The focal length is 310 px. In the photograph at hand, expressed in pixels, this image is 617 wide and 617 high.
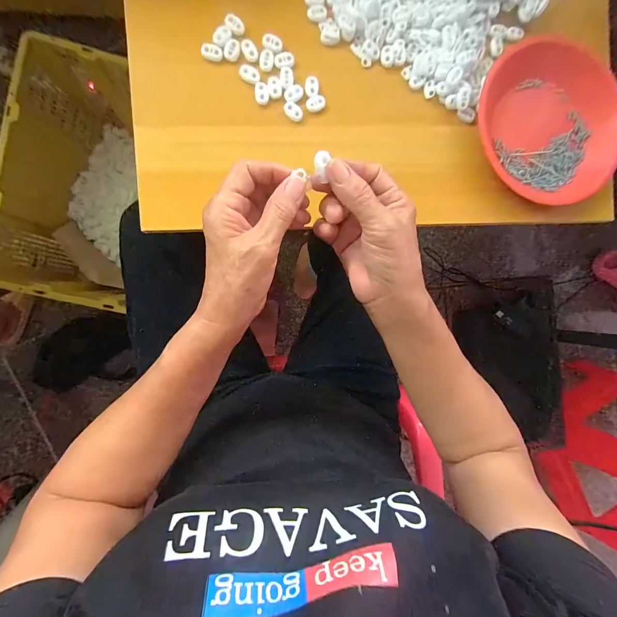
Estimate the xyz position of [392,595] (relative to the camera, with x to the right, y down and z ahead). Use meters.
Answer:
(0.046, 0.156, 0.164)

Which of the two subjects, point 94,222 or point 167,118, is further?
point 94,222

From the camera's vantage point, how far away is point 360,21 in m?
0.350

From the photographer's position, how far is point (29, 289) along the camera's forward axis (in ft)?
1.933

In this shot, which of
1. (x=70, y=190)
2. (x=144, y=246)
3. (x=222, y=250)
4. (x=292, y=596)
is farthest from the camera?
(x=70, y=190)

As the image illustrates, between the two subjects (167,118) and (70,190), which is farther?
(70,190)

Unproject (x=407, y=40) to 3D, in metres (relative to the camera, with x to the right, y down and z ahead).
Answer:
(0.115, -0.311, 0.357)

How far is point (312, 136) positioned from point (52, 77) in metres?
0.665

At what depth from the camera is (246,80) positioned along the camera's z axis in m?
0.341

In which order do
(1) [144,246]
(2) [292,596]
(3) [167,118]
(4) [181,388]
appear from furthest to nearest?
(1) [144,246]
(3) [167,118]
(4) [181,388]
(2) [292,596]

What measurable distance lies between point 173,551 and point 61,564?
0.095 meters

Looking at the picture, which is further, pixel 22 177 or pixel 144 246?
pixel 22 177

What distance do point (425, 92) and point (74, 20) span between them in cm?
100.5

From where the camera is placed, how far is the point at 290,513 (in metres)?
0.210

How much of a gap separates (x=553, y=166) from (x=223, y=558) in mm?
533

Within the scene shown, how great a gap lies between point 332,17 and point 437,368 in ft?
1.325

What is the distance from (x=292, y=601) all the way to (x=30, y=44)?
0.924 m

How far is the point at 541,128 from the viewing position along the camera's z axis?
0.392 meters

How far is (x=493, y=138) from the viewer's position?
0.382m

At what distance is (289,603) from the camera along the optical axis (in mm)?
165

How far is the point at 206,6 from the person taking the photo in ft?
1.104

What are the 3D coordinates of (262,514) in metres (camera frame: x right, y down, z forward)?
(-0.031, 0.138, 0.205)

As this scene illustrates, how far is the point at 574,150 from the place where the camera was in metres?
0.394
